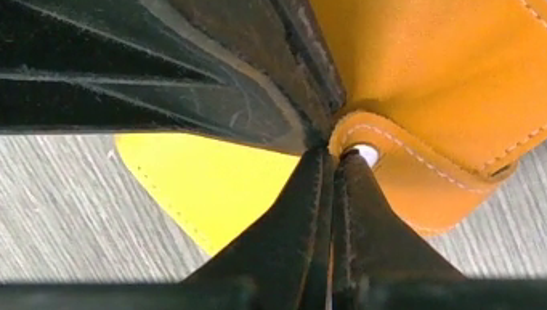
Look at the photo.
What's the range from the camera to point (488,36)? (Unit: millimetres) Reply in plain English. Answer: Relative to the camera, point (488,36) sits at a depth of 128 millimetres.
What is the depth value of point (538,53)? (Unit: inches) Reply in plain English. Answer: Measured from the camera, point (538,53) is 5.0 inches away.
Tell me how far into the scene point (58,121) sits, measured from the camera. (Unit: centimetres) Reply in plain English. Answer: The depth of point (58,121) is 12.6 centimetres.
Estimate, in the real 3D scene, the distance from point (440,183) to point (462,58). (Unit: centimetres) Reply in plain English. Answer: Going straight from point (440,183) to point (462,58) covers 2.9 centimetres.
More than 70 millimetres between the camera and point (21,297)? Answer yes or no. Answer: No.
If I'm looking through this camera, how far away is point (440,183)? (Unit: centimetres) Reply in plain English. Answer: Point (440,183) appears at a camera distance of 14.7 centimetres.
